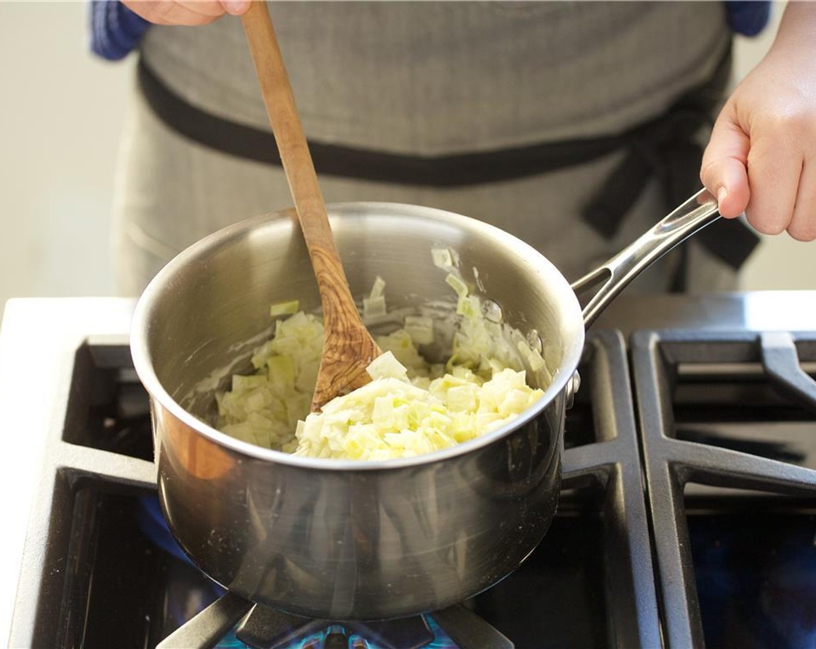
shallower of the saucepan handle seen at (x=645, y=251) and the stainless steel saucepan seen at (x=363, y=502):
The stainless steel saucepan
the stainless steel saucepan seen at (x=363, y=502) measured width:
0.176 metres
the stainless steel saucepan seen at (x=363, y=502)–the saucepan handle seen at (x=645, y=251) distance:
0.194 metres
